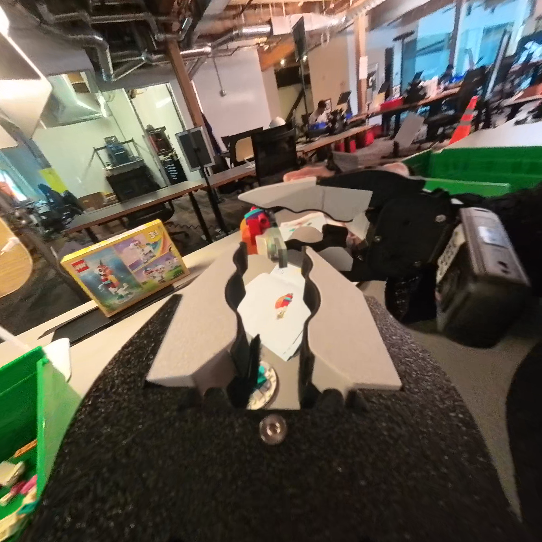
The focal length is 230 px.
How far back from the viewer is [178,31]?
12.412 feet

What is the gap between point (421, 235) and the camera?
0.170 m

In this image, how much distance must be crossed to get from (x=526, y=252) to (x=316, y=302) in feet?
0.811

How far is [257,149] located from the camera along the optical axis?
2.014 m

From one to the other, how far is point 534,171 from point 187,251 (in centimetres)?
278.3

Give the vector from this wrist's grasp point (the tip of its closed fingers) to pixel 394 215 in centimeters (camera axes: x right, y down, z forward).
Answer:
(8.9, -2.5, 1.2)

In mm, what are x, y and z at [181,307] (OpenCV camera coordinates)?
(-34, 14, 87)

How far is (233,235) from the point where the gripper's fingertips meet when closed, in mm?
587

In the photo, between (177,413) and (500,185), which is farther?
(500,185)

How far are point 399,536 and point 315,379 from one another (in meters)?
0.037

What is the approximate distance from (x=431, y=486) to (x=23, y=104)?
72.6 centimetres

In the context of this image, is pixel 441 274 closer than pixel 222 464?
No

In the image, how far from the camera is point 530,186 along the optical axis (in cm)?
46.2

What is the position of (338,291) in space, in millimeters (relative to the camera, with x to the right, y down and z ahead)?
(28, 9, 96)

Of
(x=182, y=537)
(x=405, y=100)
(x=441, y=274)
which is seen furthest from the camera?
(x=405, y=100)

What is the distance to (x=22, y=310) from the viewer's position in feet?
8.339

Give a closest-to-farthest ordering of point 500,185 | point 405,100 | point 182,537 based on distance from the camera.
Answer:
point 182,537
point 500,185
point 405,100

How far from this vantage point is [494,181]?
51.2 cm

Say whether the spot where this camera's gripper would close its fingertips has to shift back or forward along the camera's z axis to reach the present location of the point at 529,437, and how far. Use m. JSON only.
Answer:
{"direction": "forward", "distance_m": 0.027}

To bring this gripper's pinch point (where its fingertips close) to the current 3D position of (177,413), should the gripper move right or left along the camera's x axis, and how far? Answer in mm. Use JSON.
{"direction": "left", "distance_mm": 23}

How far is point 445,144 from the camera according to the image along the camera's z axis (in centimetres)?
397.8

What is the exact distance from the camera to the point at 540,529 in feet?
0.474

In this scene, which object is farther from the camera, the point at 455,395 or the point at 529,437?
the point at 529,437

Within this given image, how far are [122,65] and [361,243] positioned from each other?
644.9 centimetres

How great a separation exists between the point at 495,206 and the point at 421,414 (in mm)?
258

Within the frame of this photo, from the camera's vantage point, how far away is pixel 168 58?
415.9 centimetres

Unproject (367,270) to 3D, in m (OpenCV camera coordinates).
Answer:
(0.084, -0.001, 0.199)
